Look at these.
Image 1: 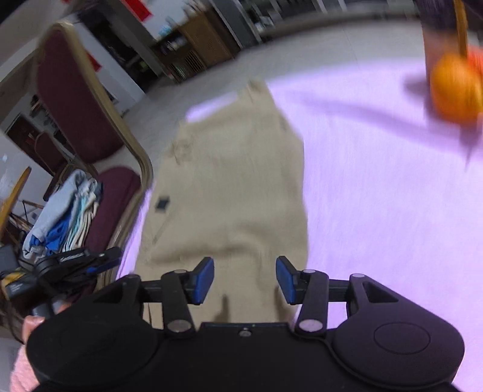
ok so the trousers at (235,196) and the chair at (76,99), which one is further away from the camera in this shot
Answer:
The farther one is the chair.
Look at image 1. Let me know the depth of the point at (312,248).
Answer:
Estimated at 21.2 centimetres.
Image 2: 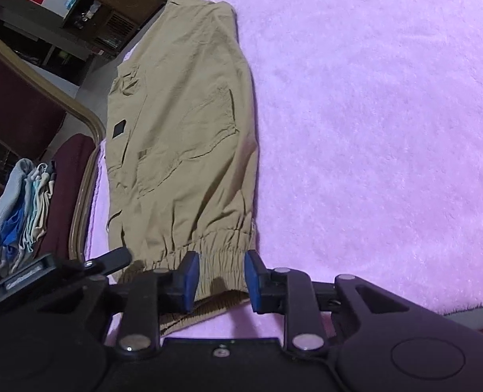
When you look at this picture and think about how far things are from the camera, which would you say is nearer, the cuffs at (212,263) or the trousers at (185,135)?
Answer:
The nearer one is the cuffs.
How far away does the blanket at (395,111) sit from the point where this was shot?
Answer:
I'd estimate 15.9 centimetres.
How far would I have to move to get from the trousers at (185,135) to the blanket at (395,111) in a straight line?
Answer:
Estimated: 16.8 centimetres.
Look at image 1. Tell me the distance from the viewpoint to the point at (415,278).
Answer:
Depth: 14.6 centimetres.
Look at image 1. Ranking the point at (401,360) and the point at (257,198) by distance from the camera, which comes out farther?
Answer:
The point at (257,198) sits farther back.
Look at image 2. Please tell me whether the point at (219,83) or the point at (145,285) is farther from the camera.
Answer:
the point at (219,83)
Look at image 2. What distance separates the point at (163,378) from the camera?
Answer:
About 4.6 centimetres from the camera.
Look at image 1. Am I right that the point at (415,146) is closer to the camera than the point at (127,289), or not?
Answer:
No
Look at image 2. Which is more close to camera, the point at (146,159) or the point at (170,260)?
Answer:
The point at (170,260) is closer.
